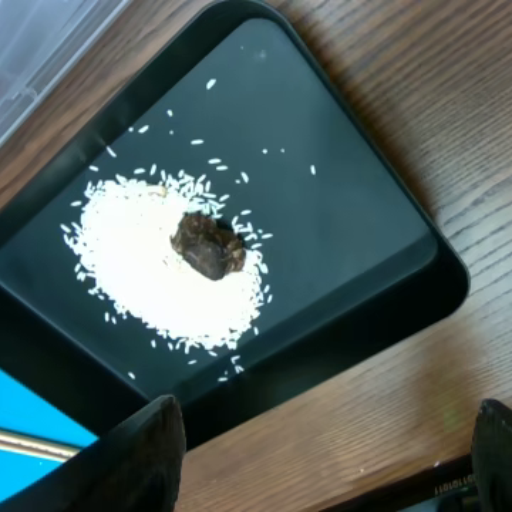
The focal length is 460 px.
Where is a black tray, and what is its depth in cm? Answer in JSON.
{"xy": [6, 299], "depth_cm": 30.4}
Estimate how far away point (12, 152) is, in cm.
25.7
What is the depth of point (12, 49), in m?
0.21
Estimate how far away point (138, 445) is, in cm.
7.4
